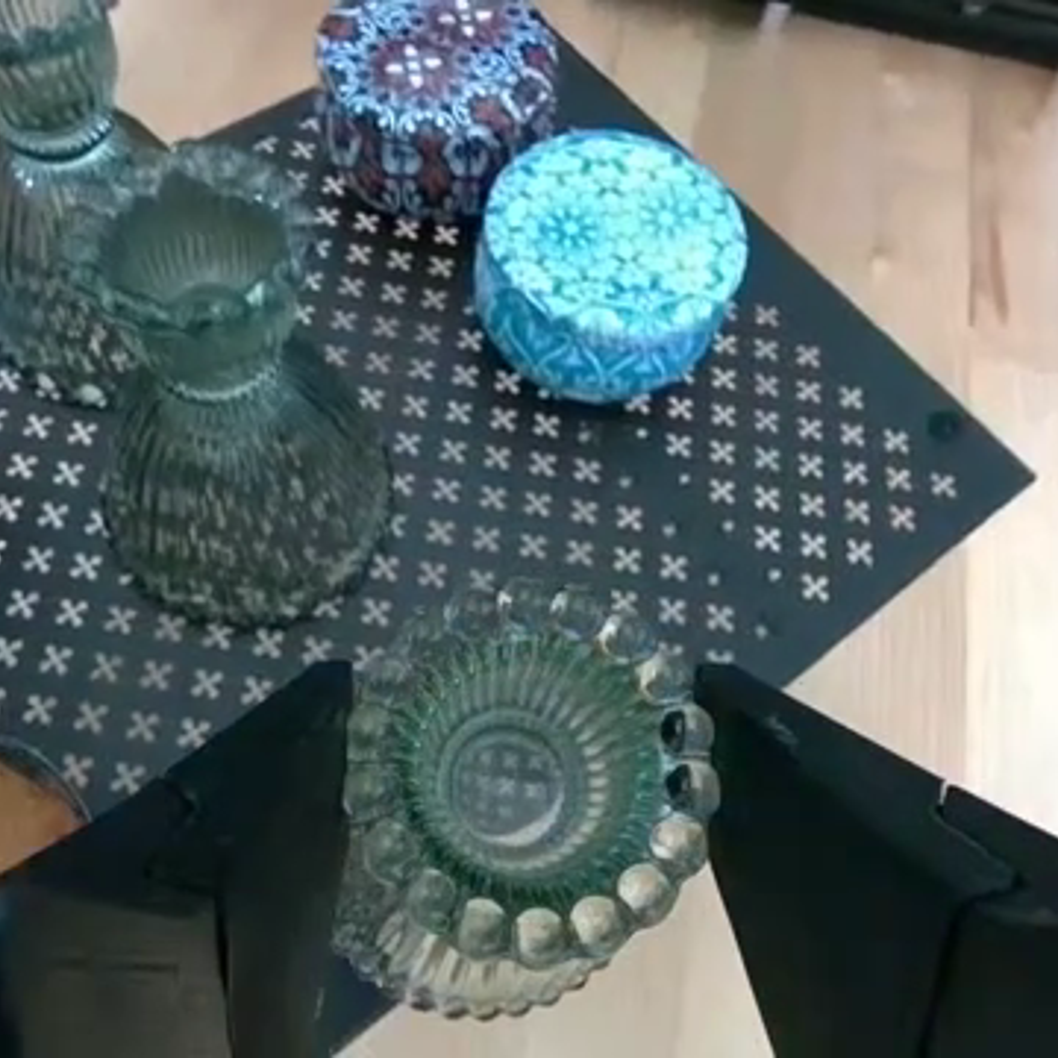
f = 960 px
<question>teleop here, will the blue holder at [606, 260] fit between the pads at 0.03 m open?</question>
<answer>No</answer>
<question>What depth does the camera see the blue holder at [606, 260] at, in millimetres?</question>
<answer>Roughly 216 mm</answer>
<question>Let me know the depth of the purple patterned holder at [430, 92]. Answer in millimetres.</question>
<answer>Roughly 231 mm</answer>
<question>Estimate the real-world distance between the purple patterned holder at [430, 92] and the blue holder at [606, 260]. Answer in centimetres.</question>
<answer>Roughly 6.2 cm</answer>
